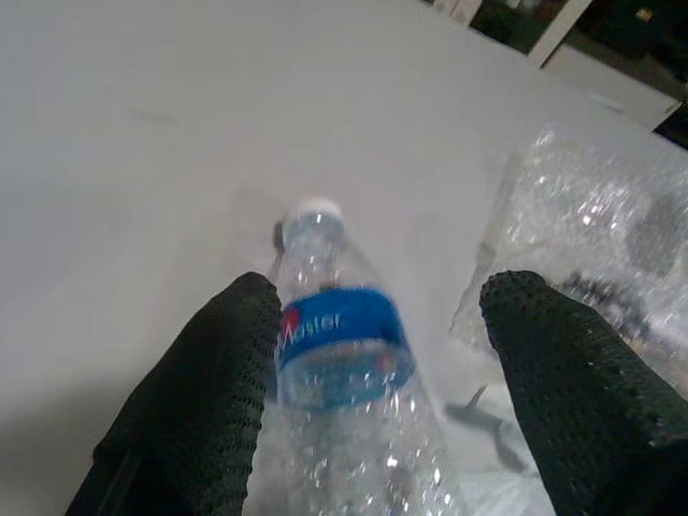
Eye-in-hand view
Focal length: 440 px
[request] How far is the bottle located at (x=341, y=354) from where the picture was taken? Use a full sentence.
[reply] The bottle located at (x=341, y=354) appears at a camera distance of 15.0 centimeters.
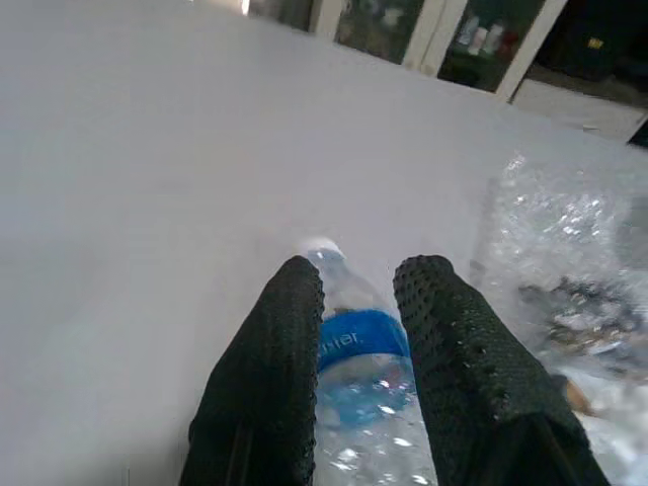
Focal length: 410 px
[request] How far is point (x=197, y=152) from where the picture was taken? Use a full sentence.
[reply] Point (x=197, y=152) appears at a camera distance of 30.8 centimeters.
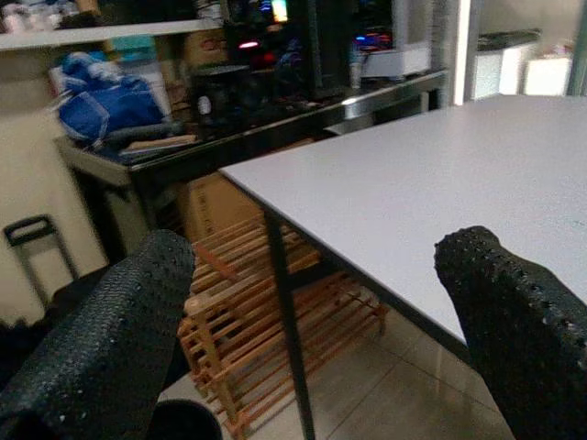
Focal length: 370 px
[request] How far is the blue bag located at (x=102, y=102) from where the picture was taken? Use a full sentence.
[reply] The blue bag located at (x=102, y=102) appears at a camera distance of 101.7 centimeters.
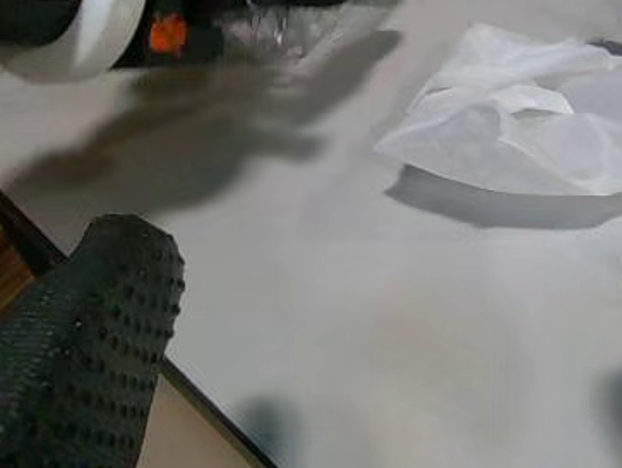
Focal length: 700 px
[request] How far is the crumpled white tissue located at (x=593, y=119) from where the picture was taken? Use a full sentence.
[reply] The crumpled white tissue located at (x=593, y=119) appears at a camera distance of 17.9 centimeters.
